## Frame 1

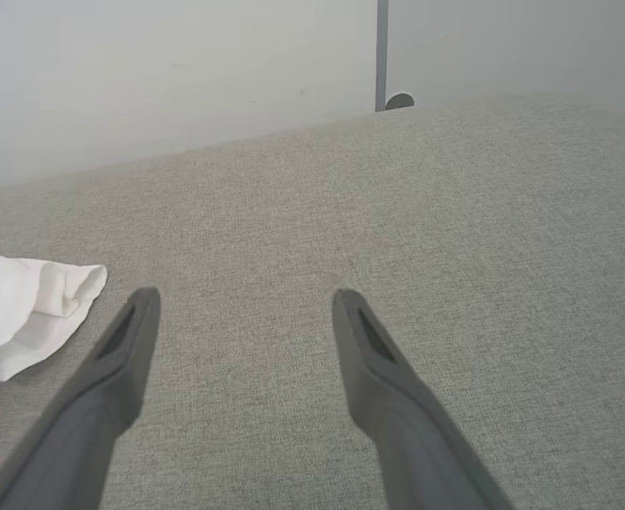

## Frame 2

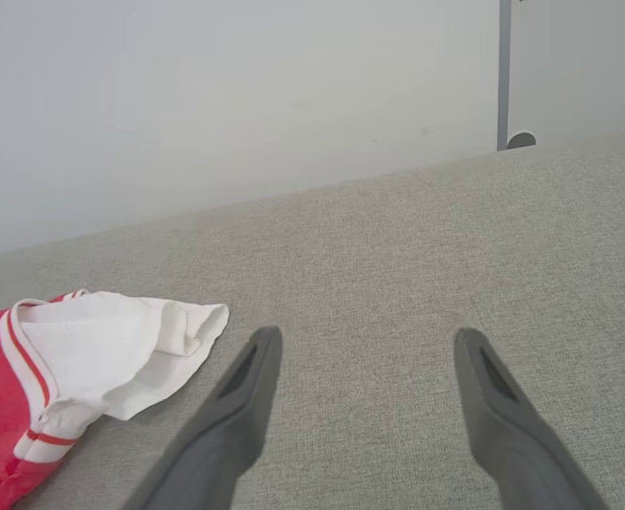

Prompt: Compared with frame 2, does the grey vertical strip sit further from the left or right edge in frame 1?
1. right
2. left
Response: 1.

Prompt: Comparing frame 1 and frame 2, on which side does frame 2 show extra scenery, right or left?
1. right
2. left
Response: 2.

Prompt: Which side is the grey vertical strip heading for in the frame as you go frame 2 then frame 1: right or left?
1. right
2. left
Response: 2.

